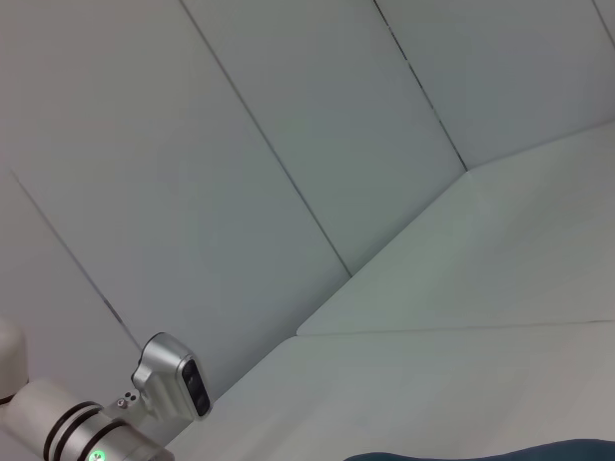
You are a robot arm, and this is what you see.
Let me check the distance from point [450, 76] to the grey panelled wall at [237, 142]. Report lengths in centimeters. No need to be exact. Approximately 49 cm.
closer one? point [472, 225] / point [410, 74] Point [472, 225].
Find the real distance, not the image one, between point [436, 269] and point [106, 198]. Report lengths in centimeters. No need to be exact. Approximately 53 cm.
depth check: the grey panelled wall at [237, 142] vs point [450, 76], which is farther Point [450, 76].
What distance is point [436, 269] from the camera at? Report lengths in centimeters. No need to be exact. Approximately 91 cm.
